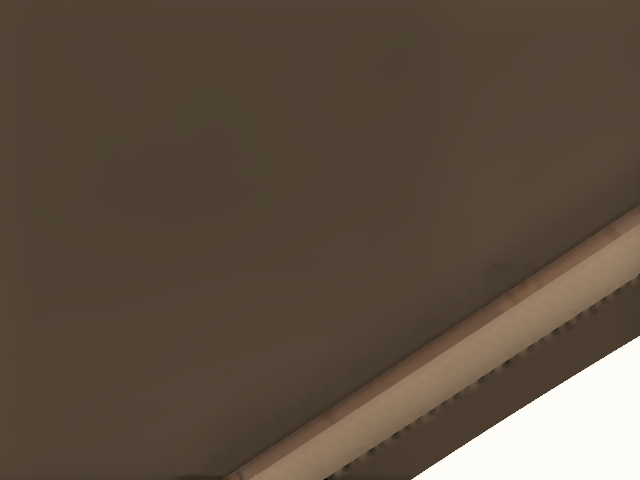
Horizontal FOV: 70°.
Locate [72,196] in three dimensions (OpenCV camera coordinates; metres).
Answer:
(-0.050, -0.009, 0.092)

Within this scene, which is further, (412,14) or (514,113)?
(514,113)

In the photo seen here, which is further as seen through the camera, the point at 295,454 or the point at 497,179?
the point at 295,454

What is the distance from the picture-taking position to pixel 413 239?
22.7 centimetres

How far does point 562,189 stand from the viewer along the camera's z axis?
30.6 cm

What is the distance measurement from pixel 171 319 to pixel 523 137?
0.520ft

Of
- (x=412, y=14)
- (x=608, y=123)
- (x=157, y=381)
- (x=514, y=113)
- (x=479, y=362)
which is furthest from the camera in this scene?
(x=479, y=362)

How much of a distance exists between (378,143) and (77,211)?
0.271 ft

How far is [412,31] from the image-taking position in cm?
10.5

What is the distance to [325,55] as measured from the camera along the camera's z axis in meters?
0.097

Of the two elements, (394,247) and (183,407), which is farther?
(183,407)

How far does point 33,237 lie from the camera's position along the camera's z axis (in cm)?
9.5

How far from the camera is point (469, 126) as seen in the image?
15.9 centimetres

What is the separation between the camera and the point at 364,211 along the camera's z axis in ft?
0.558

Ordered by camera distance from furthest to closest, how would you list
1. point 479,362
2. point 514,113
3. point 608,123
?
point 479,362, point 608,123, point 514,113

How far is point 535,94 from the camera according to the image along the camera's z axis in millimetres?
166

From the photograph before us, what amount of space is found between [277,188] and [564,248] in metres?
0.532

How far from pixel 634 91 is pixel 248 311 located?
21.0cm

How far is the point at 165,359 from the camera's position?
0.605ft

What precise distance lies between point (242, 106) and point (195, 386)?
178 millimetres

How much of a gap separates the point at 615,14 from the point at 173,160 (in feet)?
0.486

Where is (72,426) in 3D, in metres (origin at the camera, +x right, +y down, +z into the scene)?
(-0.103, 0.077, 0.190)

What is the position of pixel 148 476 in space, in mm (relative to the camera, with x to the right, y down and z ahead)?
(-132, 183, 354)
